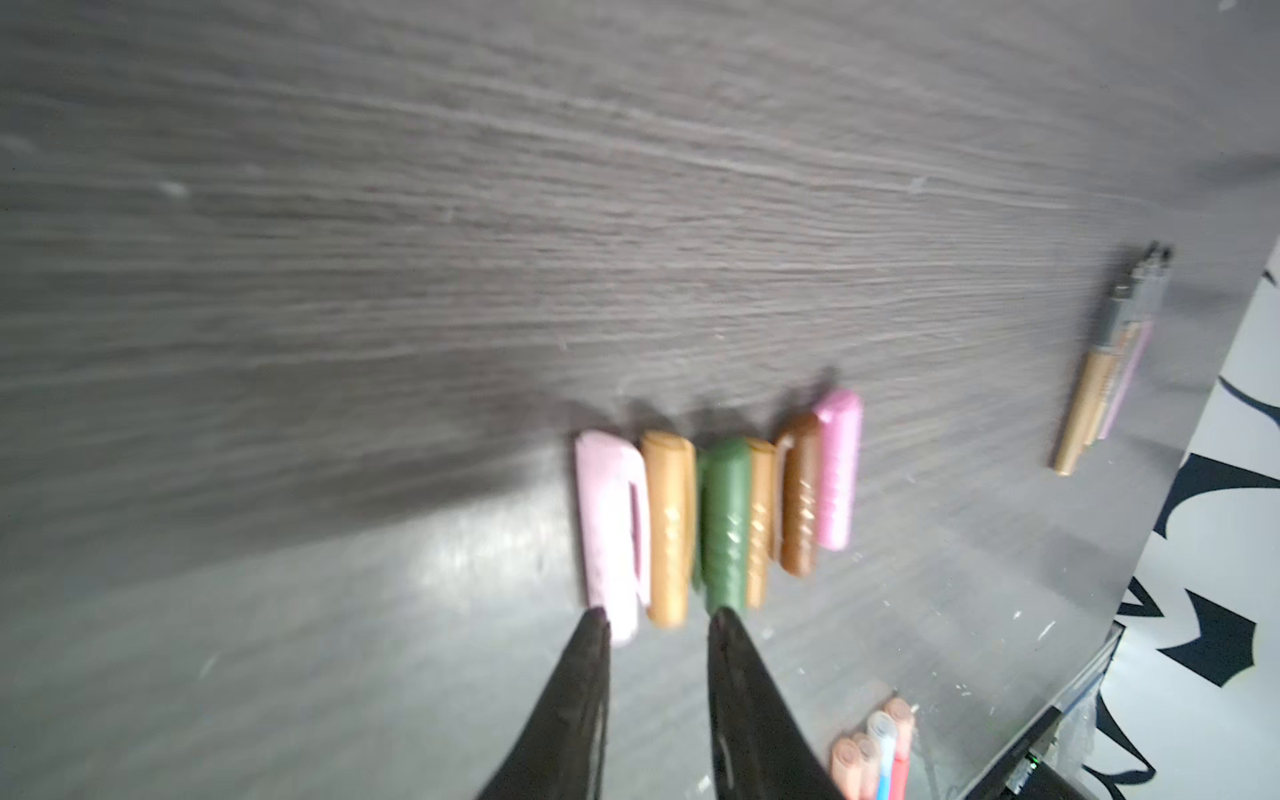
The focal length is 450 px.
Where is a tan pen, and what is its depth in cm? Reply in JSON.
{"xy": [669, 454], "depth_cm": 11.8}
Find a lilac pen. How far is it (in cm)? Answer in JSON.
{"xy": [611, 481], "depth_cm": 11.1}
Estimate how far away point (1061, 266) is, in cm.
22.8
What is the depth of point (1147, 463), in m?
0.447
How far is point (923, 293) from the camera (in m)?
0.174
